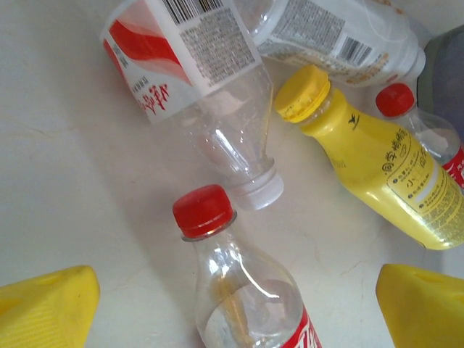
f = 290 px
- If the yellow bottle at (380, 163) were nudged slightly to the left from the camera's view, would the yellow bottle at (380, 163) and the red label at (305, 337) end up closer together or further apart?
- closer together
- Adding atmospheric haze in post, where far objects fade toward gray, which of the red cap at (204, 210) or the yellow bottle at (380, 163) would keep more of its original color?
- the red cap
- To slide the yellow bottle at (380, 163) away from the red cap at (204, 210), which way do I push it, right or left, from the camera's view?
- right
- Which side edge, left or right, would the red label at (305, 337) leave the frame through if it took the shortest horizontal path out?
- right
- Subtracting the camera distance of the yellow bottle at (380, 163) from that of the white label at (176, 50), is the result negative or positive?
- negative
